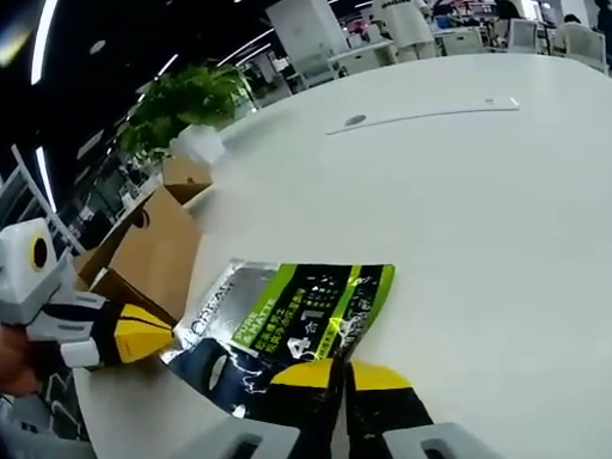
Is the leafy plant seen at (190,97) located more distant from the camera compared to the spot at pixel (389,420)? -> yes
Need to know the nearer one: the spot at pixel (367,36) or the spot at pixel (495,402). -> the spot at pixel (495,402)
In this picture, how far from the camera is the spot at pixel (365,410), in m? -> 0.067 meters
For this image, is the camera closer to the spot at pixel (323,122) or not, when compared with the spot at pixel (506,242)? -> no
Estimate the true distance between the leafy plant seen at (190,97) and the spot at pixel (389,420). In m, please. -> 0.684 meters
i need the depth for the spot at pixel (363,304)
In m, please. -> 0.136 meters
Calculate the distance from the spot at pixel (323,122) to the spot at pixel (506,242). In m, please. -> 0.404 meters
